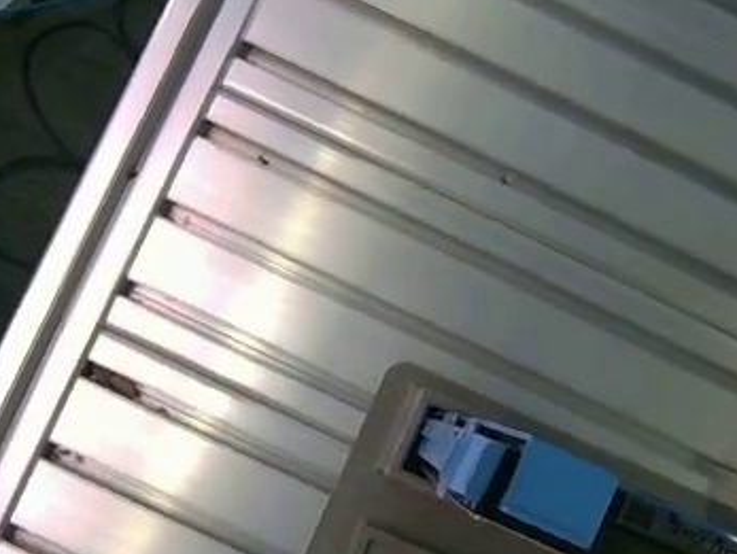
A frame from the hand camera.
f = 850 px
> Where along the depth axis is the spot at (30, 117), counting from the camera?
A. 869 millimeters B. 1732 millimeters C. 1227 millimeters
C. 1227 millimeters
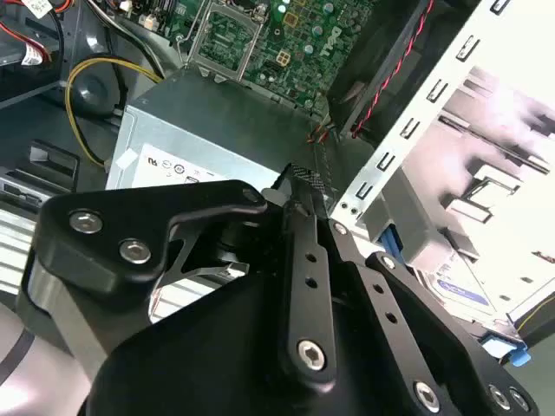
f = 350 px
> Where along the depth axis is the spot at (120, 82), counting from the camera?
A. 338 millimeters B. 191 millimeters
A. 338 millimeters
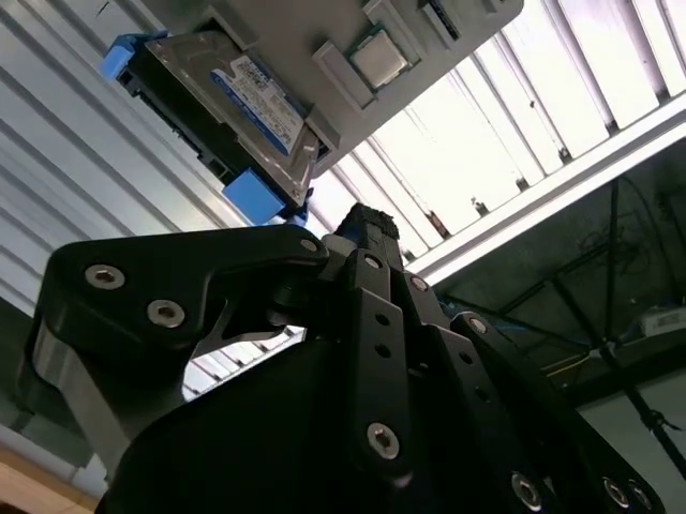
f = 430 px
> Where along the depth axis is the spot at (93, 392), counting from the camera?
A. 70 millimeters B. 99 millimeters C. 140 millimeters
A. 70 millimeters
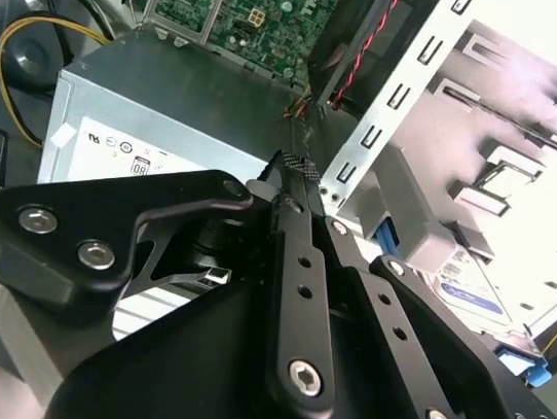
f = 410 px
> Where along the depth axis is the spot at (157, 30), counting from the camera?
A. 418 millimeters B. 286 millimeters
B. 286 millimeters
